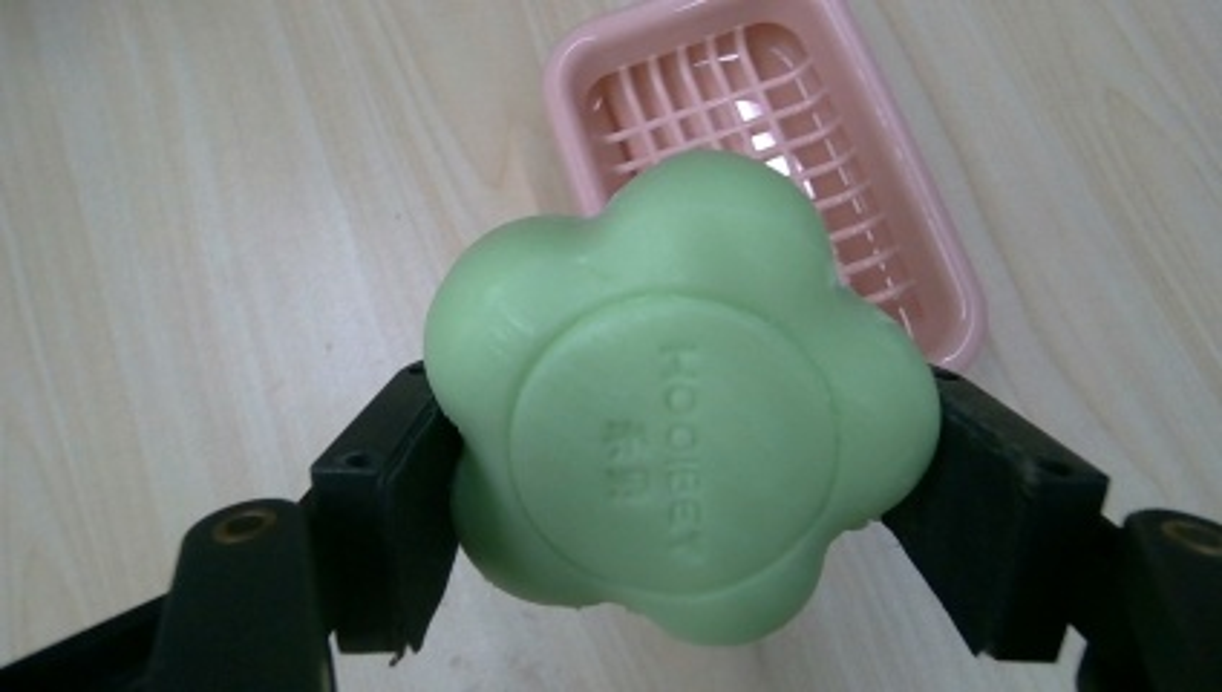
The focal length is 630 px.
**Planning a pinch grasp on the green flower-shaped soap located at <690, 399>: how wide is it in metres? Just the number.**
0.057

**What's the distance to the green flower-shaped soap located at <690, 399> from the camera position in metres? Just the number.**
0.068

